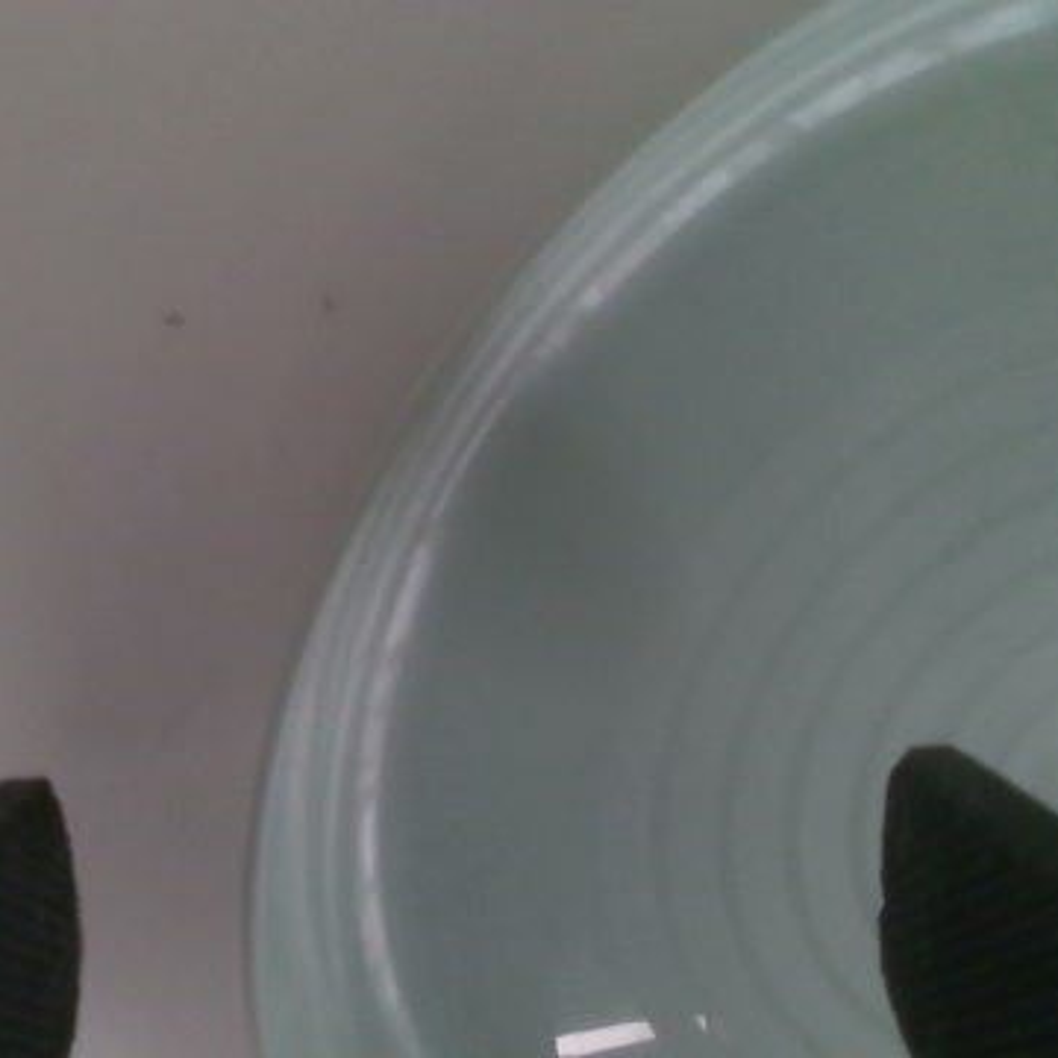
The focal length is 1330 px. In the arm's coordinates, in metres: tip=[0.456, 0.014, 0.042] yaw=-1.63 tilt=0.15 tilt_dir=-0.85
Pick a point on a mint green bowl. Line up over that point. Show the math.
Mint green bowl: at (886, 471)
Spot straight below the gripper: (469, 755)
Gap right in the picture ≈ 0.043 m
Gap up in the picture ≈ 0.028 m
Picture right, in the arm's axes = (cos(yaw), sin(yaw)) = (cos(-1.63), sin(-1.63)) = (-0.059, -0.998)
Picture up, in the arm's axes = (-sin(yaw), cos(yaw)) = (0.998, -0.059)
Move = gap right * picture right + gap up * picture up = 0.043 * (-0.059, -0.998) + 0.028 * (0.998, -0.059) = (0.025, -0.045) m
Target = tip + move = (0.456, 0.014) + (0.025, -0.045) = (0.481, -0.031) m
Length of the move = sqrt(0.025^2 + (-0.045)^2) = 0.051 m
Lined up to begin with (within 0.02 m)? 0.051 >= 0.02, so no
